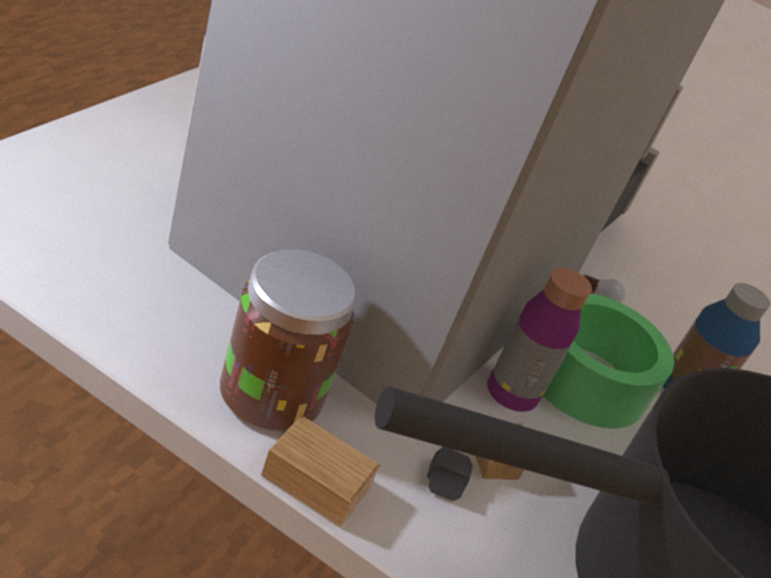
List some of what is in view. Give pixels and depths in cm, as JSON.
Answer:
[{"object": "jar", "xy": [287, 338], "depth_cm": 55.2}, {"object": "bulb", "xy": [607, 288], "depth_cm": 82.0}]

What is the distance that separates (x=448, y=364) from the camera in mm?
621

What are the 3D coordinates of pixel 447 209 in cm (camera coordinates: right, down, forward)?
(3.7, -4.8, 55.4)

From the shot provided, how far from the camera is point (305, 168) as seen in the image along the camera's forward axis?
60.6 cm

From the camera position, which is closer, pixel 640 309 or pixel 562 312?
pixel 562 312

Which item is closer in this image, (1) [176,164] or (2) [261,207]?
(2) [261,207]

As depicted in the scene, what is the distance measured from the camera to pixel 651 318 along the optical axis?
0.838m

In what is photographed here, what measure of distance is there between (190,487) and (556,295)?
922 millimetres

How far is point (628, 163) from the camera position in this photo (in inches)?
28.98

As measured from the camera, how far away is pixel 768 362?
838 millimetres

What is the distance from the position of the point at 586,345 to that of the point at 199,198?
0.337 meters

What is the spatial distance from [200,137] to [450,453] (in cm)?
27.9

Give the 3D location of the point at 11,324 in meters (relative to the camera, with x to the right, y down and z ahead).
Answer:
(-0.257, 0.024, 0.635)

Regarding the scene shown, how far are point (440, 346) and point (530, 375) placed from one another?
0.328 feet

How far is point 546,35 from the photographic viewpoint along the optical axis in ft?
1.563

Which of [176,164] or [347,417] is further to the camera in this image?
[176,164]

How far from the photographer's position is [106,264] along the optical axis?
683 millimetres

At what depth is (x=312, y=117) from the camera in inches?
23.05
